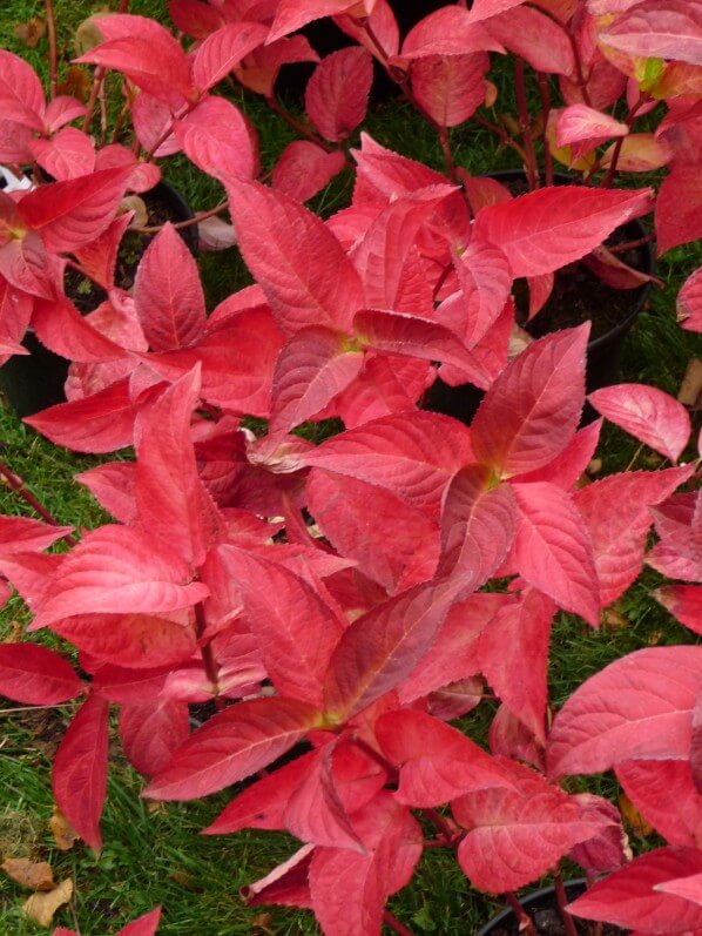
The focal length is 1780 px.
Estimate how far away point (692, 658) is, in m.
0.84
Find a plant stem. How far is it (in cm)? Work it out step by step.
Location: (526, 126)
Edge pixels: (517, 59), (534, 188)
Size in pixels = sqrt((534 - 517)^2 + (188 - 59)^2) = 130 px
Real size: about 10.0 cm
Depth = focal length * real size / size in pixels = 1780 * 10.0 / 130 = 136.9 cm
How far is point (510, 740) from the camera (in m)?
0.96
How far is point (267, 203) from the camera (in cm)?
86.1
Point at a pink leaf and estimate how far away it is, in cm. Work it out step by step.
Location: (555, 226)
Edge pixels: (476, 235), (647, 202)
Size in pixels = sqrt((647 - 476)^2 + (235 - 202)^2) = 174 px
Real size: about 9.2 cm
Depth = focal length * real size / size in pixels = 1780 * 9.2 / 174 = 94.1 cm
